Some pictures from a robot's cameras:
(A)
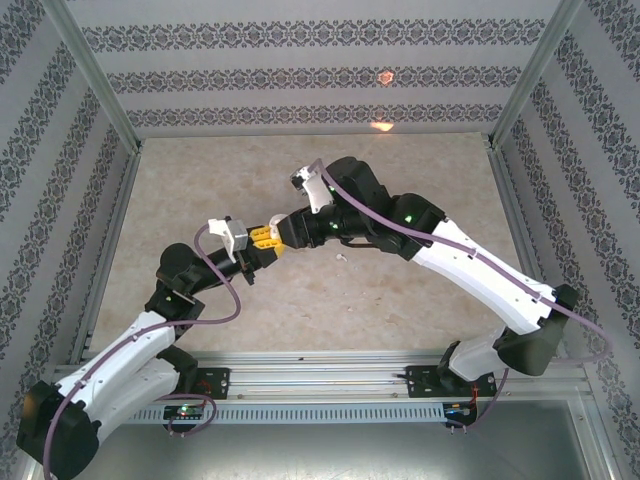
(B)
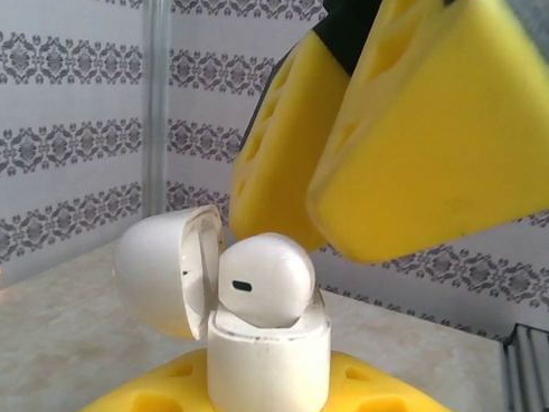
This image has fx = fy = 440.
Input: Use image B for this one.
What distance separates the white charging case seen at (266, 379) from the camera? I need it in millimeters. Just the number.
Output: 64
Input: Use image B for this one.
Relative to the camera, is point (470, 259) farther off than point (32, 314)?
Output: Yes
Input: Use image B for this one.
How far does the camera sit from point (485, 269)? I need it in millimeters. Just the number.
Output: 718
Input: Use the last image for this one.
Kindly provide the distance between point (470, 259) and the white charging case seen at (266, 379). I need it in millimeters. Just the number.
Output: 738
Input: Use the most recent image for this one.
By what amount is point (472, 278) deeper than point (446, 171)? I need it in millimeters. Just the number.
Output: 669
